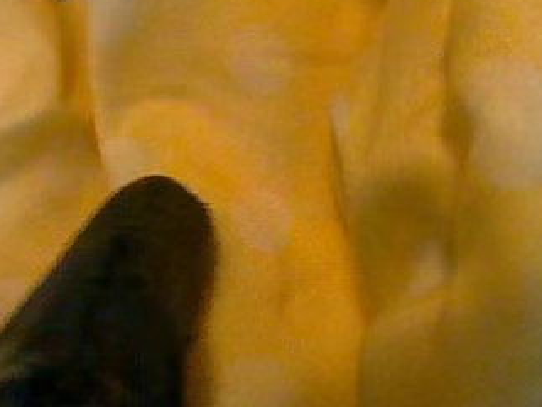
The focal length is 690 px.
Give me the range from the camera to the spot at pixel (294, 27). Approximately 11.9 cm
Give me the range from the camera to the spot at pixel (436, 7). Approximately 7.6 cm
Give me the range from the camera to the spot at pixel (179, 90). Approximately 11.7 cm
